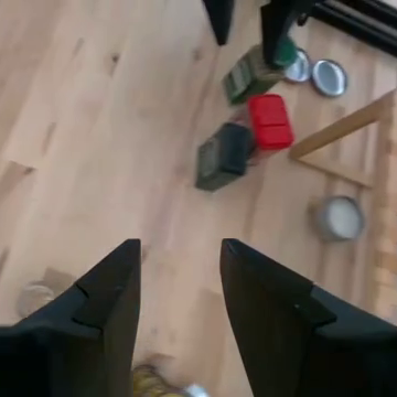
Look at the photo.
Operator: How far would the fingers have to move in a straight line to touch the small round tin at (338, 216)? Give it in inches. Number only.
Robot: 17
